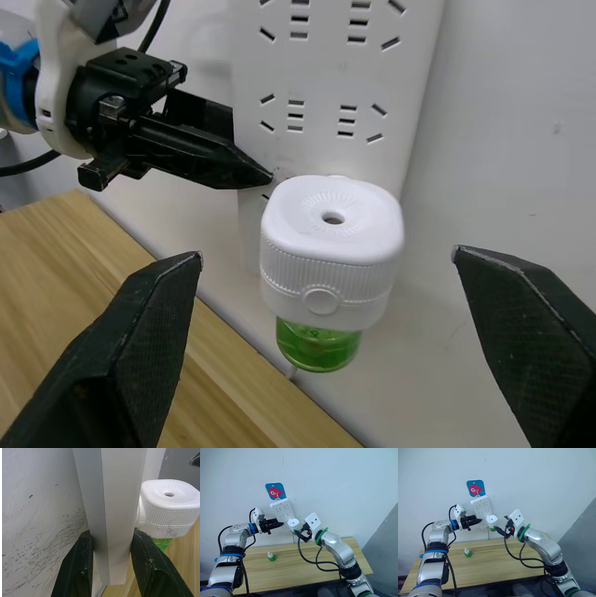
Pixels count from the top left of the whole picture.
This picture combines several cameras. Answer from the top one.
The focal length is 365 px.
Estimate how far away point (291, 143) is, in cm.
17.5
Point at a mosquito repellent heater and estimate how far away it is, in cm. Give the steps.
Pixel: (331, 243)
Edge pixels: (260, 271), (394, 277)
Span in the image = √((394 - 260)² + (277 - 271)²) = 134 px
True span ≈ 4.9 cm
Distance = focal length · true span / span in the image = 365 · 4.9 / 134 = 13.3 cm
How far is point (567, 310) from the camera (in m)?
0.065
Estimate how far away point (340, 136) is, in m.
0.167
